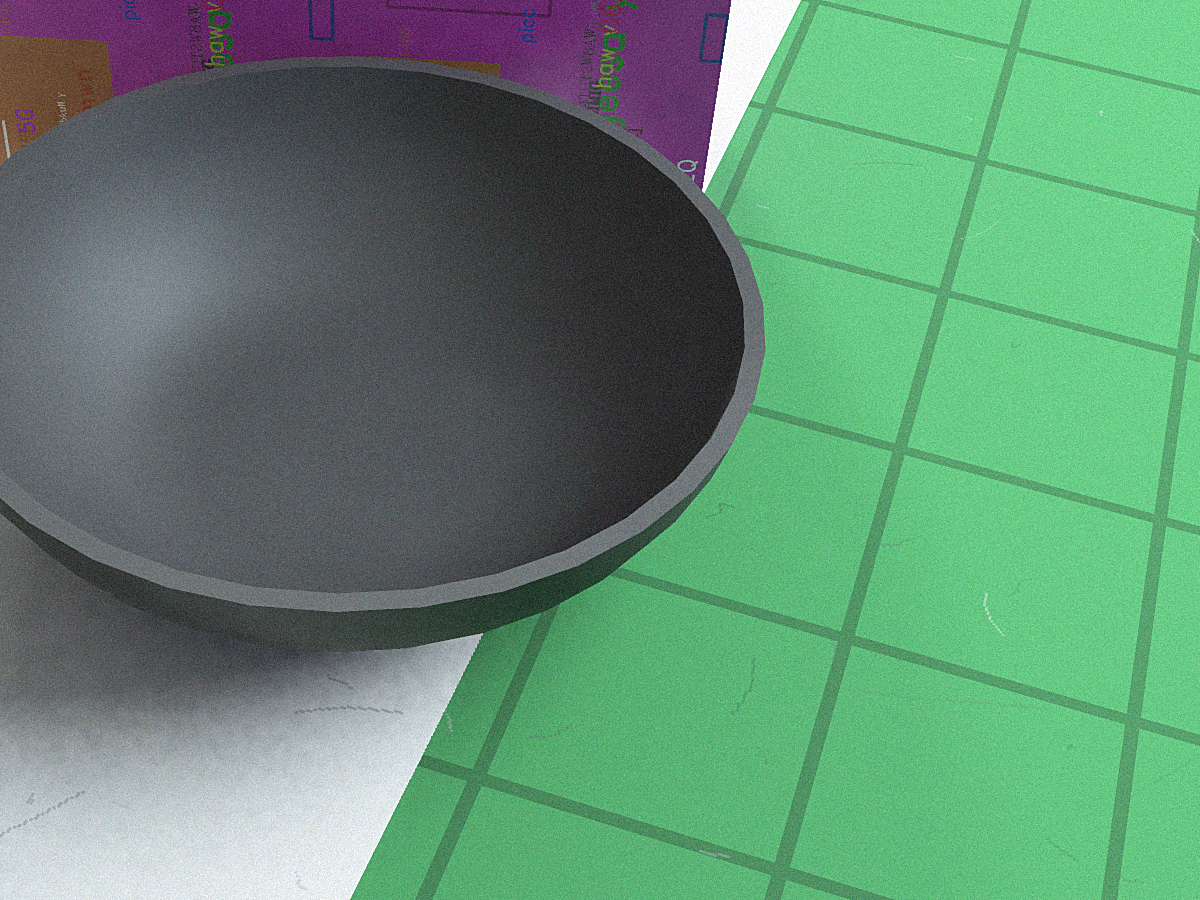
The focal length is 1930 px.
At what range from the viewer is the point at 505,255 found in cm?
32.5

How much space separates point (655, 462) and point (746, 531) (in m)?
0.023

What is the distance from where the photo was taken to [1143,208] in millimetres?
373

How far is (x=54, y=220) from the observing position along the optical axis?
30.2 cm

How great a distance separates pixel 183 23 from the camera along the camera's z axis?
32.4 cm

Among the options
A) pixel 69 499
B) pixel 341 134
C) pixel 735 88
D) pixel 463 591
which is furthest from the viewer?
pixel 735 88

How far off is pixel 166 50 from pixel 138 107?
0.023 m

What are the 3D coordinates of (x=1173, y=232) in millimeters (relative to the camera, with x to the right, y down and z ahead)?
(109, -41, 368)

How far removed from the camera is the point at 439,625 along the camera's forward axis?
246mm

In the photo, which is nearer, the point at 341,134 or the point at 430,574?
the point at 430,574

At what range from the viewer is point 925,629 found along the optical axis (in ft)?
0.958

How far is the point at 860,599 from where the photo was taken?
0.968 feet

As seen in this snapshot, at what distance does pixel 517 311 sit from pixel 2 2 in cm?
9.9

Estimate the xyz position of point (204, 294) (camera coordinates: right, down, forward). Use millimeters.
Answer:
(-65, -26, 319)

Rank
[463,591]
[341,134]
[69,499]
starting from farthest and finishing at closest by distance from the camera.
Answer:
[341,134] → [69,499] → [463,591]

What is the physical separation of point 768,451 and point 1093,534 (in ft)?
0.175

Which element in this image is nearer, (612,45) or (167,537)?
(167,537)

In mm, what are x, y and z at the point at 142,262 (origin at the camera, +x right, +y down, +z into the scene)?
(-74, -30, 314)

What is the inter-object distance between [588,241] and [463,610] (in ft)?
0.310

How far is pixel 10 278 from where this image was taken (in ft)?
0.961

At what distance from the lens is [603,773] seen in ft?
0.879

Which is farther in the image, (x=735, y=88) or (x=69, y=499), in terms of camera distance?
(x=735, y=88)

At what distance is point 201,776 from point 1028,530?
135mm
